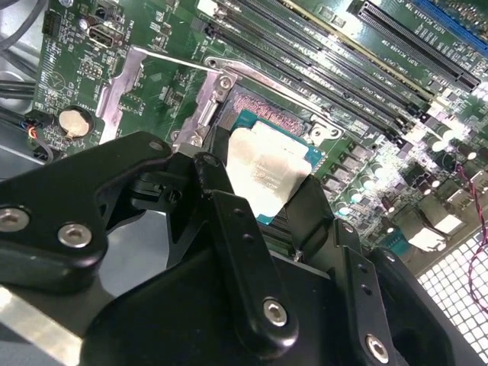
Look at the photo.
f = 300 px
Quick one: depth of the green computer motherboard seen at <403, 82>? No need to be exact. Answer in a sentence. From the lens, the green computer motherboard seen at <403, 82> is about 19 cm away.
